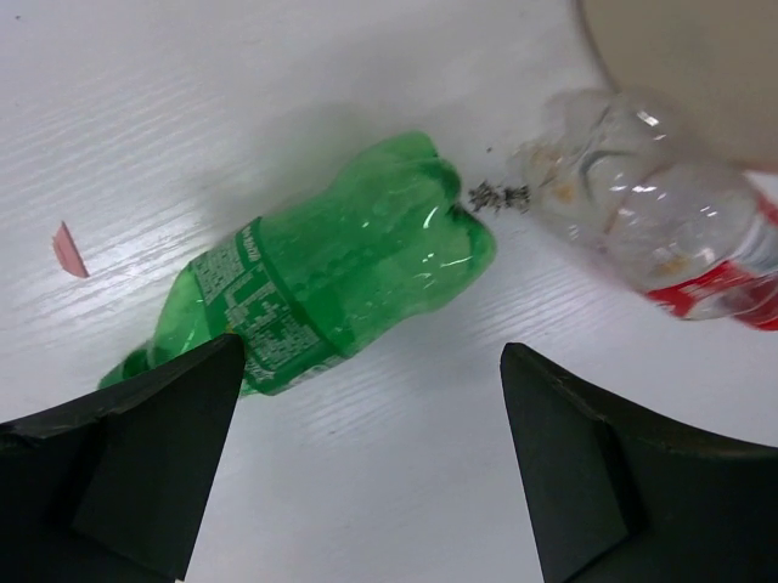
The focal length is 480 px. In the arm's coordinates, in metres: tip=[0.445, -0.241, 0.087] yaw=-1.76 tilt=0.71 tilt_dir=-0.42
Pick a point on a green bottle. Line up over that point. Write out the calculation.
Green bottle: pixel (317, 276)
Going straight down, the gripper lands at: (365, 340)
Offset right in the image ≈ -0.015 m
Offset up in the image ≈ 0.022 m
Image right, in the arm's axes = (cos(yaw), sin(yaw)) = (cos(-1.76), sin(-1.76)) = (-0.188, -0.982)
Image up, in the arm's axes = (-sin(yaw), cos(yaw)) = (0.982, -0.188)
Move = offset right · image right + offset up · image up = -0.015 · (-0.188, -0.982) + 0.022 · (0.982, -0.188) = (0.024, 0.011) m
Goal = tip + move = (0.445, -0.241) + (0.024, 0.011) = (0.469, -0.230) m
Length of the move = √(0.024² + 0.011²) = 0.026 m
Lined up before moving (within 0.02 m)? 0.026 ≥ 0.02, so no
